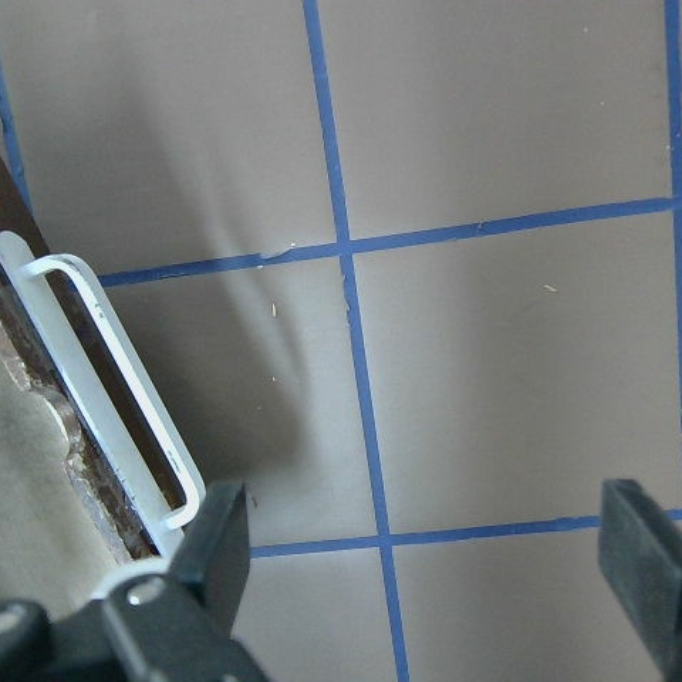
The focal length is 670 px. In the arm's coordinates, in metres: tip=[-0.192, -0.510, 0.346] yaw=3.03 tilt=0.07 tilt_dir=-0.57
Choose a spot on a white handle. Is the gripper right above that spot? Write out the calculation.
White handle: at (26, 273)
Spot straight below the gripper: (431, 310)
Error right in the image ~ -0.211 m
Error up in the image ~ 0.042 m
Image right, in the arm's axes = (cos(yaw), sin(yaw)) = (cos(3.03), sin(3.03)) = (-0.994, 0.111)
Image up, in the arm's axes = (-sin(yaw), cos(yaw)) = (-0.111, -0.994)
Move = error right * image right + error up * image up = -0.211 * (-0.994, 0.111) + 0.042 * (-0.111, -0.994) = (0.205, -0.065) m
New position = tip + move = (-0.192, -0.510) + (0.205, -0.065) = (0.013, -0.575) m
Length of the move = sqrt(0.205**2 + (-0.065)**2) = 0.215 m
Lined up (within 0.02 m)? 0.215 >= 0.02, so no
